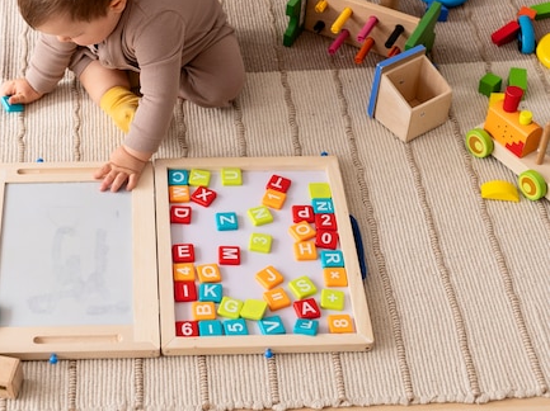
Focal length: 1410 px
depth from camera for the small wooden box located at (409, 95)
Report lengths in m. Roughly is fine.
2.40 metres
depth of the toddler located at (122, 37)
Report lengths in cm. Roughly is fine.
216 centimetres
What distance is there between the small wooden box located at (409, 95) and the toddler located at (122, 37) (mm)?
543 millimetres
